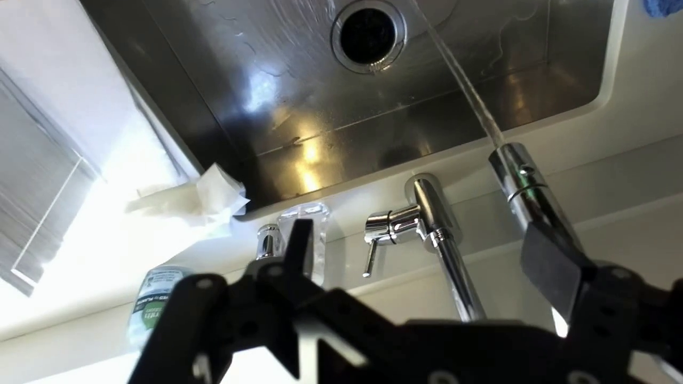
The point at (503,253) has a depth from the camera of 56.8 cm.
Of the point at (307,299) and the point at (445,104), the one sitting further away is the point at (445,104).
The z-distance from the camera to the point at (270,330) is 11.7 cm.
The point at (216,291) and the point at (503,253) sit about 53.7 cm from each other.
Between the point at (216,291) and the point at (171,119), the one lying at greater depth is the point at (171,119).
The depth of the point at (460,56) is 65.0 cm.
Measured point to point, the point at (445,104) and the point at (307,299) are 62.9 cm apart.
